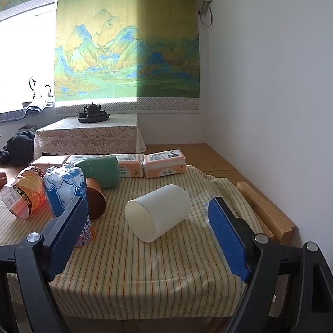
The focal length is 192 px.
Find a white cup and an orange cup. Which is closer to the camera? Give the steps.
White cup: at (157, 211), depth ~ 27.0 cm
Orange cup: at (95, 201), depth ~ 34.5 cm
Comparison: 27.0 < 34.5
Closer: white cup
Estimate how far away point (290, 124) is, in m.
0.73
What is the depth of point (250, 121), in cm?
109.3
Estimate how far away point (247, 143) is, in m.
1.15
